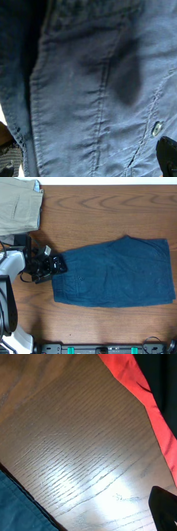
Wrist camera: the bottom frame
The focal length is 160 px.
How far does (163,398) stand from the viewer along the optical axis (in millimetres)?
207

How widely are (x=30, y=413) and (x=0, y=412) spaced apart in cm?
3.8

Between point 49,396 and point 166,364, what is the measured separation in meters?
0.142

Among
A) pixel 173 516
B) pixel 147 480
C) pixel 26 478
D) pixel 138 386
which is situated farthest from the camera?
pixel 147 480

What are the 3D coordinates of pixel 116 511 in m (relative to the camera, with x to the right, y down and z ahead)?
(0.043, 0.109, 0.258)

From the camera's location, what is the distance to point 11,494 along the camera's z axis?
22.6cm

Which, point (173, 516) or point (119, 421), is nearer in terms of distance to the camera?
point (173, 516)

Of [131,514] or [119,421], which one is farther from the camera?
[131,514]

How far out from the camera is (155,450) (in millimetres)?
231

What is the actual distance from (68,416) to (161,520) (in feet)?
0.488

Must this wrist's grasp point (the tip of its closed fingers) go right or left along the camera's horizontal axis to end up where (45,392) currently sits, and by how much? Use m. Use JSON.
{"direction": "left", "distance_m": 0.041}

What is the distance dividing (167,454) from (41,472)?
0.178m

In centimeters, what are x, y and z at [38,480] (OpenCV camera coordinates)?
(-7.3, 5.4, 22.4)

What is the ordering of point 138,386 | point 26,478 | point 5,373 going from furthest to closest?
point 26,478, point 138,386, point 5,373

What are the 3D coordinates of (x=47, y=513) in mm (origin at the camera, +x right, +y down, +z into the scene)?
(-65, 111, 244)

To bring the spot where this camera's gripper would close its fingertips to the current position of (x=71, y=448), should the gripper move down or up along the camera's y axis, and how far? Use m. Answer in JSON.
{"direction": "up", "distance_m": 0.027}

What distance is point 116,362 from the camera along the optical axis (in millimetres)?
188

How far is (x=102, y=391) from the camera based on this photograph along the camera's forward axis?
196 millimetres

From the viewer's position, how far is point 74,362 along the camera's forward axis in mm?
181

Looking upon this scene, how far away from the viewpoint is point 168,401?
20.9cm

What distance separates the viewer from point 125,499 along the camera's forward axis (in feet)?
0.828

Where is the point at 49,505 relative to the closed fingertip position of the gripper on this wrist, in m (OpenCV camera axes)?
(-0.049, 0.062, 0.146)

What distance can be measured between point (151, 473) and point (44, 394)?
185 mm

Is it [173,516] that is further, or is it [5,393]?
[5,393]

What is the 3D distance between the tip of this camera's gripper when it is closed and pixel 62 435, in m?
0.123

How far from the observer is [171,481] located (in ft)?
0.824

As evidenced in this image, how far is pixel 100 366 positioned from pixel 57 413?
74 mm
